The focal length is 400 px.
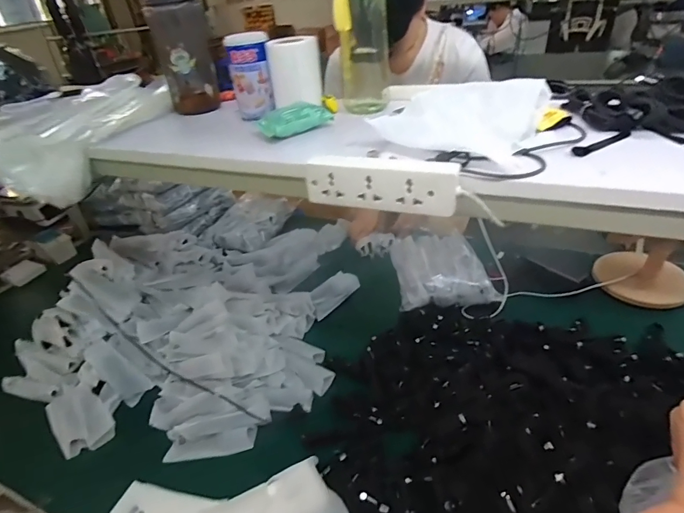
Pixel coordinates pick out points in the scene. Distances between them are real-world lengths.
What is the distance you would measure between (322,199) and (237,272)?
0.652 m

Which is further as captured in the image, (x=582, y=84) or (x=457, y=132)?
(x=582, y=84)

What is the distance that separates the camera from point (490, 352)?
74.6cm

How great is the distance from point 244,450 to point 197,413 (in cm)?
10.9

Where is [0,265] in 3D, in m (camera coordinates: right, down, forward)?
(-1.035, 0.027, 1.194)

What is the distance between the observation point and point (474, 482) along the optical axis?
599mm

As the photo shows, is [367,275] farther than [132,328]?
Yes

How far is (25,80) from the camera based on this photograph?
87.6cm

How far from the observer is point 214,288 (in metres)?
0.903

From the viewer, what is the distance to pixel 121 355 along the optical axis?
0.831 meters

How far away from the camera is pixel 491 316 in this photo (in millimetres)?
905

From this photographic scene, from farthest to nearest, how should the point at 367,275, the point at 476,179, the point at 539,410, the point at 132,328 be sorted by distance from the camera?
1. the point at 367,275
2. the point at 132,328
3. the point at 539,410
4. the point at 476,179

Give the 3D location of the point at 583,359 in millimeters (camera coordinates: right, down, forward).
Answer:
(427, 182, 717)

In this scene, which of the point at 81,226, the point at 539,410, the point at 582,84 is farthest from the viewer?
the point at 582,84

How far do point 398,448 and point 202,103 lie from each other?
2.281 feet

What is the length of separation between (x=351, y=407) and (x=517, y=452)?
283mm

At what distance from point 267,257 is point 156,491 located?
24.51 inches

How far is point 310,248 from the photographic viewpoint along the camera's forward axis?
1.168m

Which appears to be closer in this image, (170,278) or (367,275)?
(170,278)

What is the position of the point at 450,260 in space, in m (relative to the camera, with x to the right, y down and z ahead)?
(0.269, 0.010, 1.002)

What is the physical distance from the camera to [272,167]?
0.493 meters

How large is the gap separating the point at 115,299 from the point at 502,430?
0.839 metres

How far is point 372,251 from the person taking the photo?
114.0 cm
